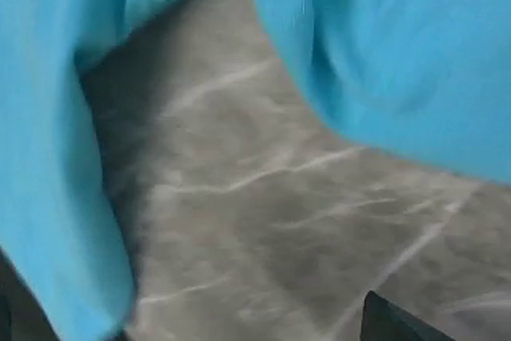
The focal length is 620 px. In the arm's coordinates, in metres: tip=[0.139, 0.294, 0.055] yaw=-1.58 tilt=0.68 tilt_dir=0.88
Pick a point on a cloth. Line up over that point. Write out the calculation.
Cloth: at (481, 18)
Spot straight below the gripper: (271, 234)
Offset right in the picture ≈ 0.047 m
Offset up in the picture ≈ 0.065 m
Picture right, in the arm's axes = (cos(yaw), sin(yaw)) = (cos(-1.58), sin(-1.58)) = (-0.009, -1.000)
Picture up, in the arm's axes = (-sin(yaw), cos(yaw)) = (1.000, -0.009)
Move = offset right × picture right + offset up × picture up = 0.047 × (-0.009, -1.000) + 0.065 × (1.000, -0.009) = (0.065, -0.048) m
Goal = tip + move = (0.139, 0.294) + (0.065, -0.048) = (0.204, 0.246) m
Length of the move = √(0.065² + (-0.048)²) = 0.081 m
Lined up to begin with (within 0.02 m)? 0.081 ≥ 0.02, so no
